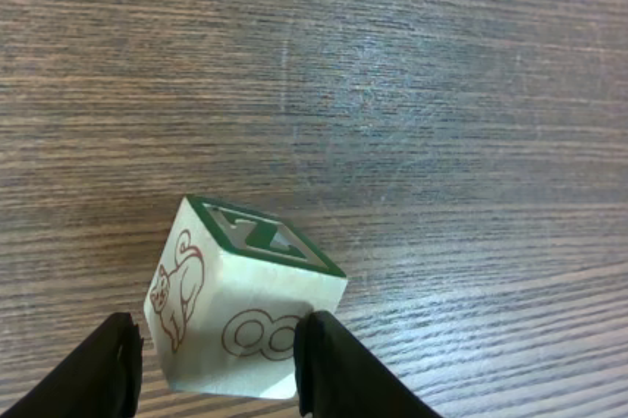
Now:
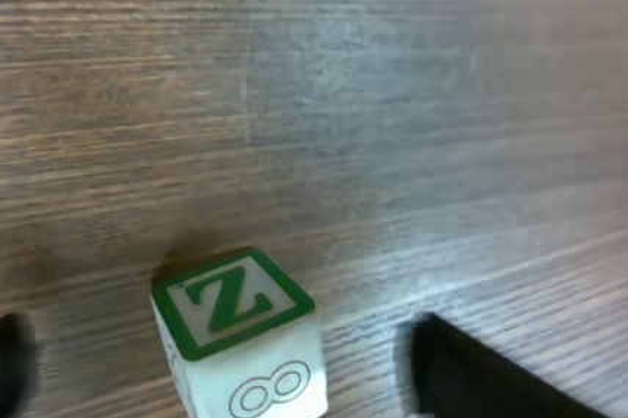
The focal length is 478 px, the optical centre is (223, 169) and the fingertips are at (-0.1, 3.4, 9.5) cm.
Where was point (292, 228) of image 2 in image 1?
[320, 205]
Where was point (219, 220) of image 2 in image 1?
[247, 187]
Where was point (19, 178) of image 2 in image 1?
[55, 118]
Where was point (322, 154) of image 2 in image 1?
[356, 133]
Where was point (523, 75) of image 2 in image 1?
[570, 76]
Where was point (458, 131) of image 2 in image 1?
[498, 126]
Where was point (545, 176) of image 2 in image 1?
[585, 187]
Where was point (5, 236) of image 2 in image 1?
[34, 176]
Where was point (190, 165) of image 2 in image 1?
[223, 126]
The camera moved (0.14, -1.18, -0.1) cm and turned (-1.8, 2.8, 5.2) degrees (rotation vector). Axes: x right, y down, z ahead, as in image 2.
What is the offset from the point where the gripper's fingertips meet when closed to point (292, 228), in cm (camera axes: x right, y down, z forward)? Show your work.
In image 1: (320, 205)
Lens distortion: small
With the camera's turn undone = (320, 205) rotated by (1.8, -2.8, -5.2) degrees = (298, 182)
Parallax in y = 182 - 228 = -46 px
Pixels from centre = 182 - 169 = 13 px
Depth = (focal length * move down - pixels from centre * move ahead) / parallax = (478 * (-1.18) - 13 * (-0.1)) / (-46) = (-564.04 - (-1.3)) / (-46) = -562.74 / (-46) = 12.2 cm
Right of the camera = (x - centre x) * depth / focal length = (292 - 223) * 12.2 / 478 = 1.8 cm
Down from the camera = (y - centre y) * depth / focal length = (228 - 169) * 12.2 / 478 = 1.5 cm
From the fingertips = (right, down, depth) - fingertips = (1.8, 1.5, 12.2) - (-0.1, 3.4, 9.5) = (1.9, -1.9, 2.7) cm
Between the fingers? no
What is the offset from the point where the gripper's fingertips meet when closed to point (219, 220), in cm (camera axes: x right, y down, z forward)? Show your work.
In image 1: (247, 187)
Lens distortion: small
With the camera's turn undone = (247, 187) rotated by (1.8, -2.8, -5.2) degrees = (224, 171)
Parallax in y = 171 - 220 = -49 px
Pixels from centre = 171 - 169 = 2 px
Depth = (focal length * move down - pixels from centre * move ahead) / parallax = (478 * (-1.18) - 2 * (-0.1)) / (-49) = (-564.04 - (-0.2)) / (-49) = -563.84 / (-49) = 11.5 cm
Right of the camera = (x - centre x) * depth / focal length = (219 - 223) * 11.5 / 478 = -0.1 cm
Down from the camera = (y - centre y) * depth / focal length = (220 - 169) * 11.5 / 478 = 1.2 cm
From the fingertips = (right, down, depth) - fingertips = (-0.1, 1.2, 11.5) - (-0.1, 3.4, 9.5) = (0.0, -2.2, 2.0) cm
Between the fingers? no
